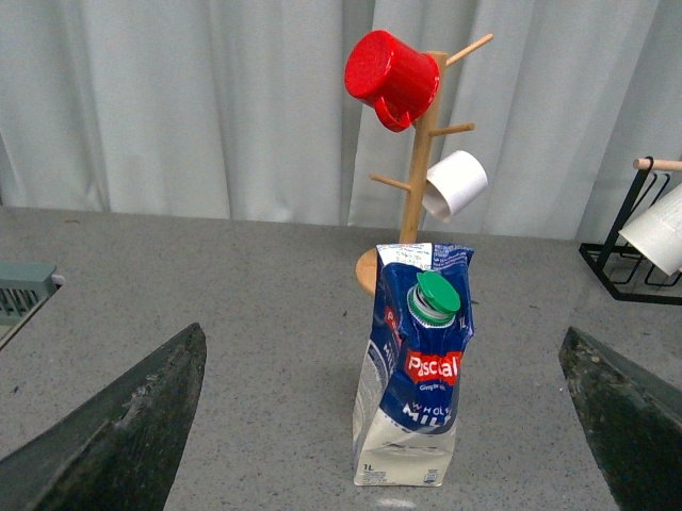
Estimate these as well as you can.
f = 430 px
### Looking at the image, does the cup located at (455, 180) sit to the right of the end effector?
yes

### How far ahead of the fingertips is the cup located at (455, 180), measured along the gripper's pointing direction (millimetres)? Tell me briefly.
Close to 416 mm.

### to point at the red mug how must the gripper move in left right and up down
Measure in millimetres. Tell me briefly.
Just 41 mm to the right and 17 mm up.

